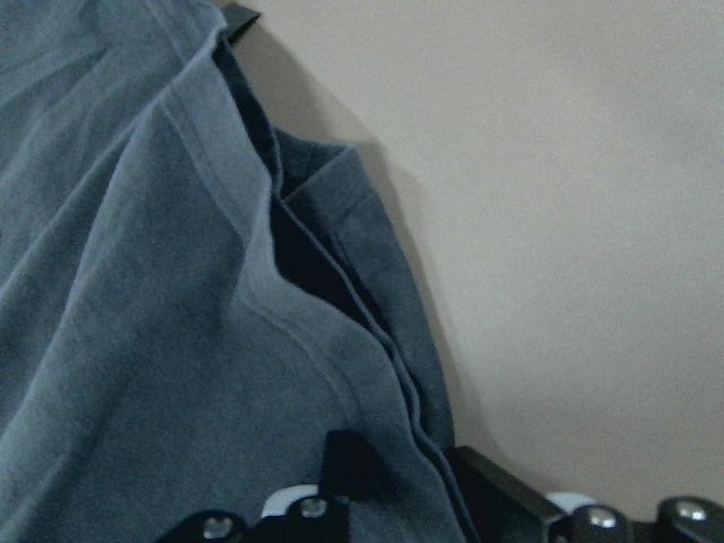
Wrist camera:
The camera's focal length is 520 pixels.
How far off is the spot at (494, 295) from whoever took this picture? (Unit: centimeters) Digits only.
15.1

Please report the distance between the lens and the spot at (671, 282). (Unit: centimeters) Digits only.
13.6

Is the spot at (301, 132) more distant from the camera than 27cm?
No

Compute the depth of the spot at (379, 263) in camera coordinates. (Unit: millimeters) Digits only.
161

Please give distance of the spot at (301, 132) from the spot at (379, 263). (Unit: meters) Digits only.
0.059

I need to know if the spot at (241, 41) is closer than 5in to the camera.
No

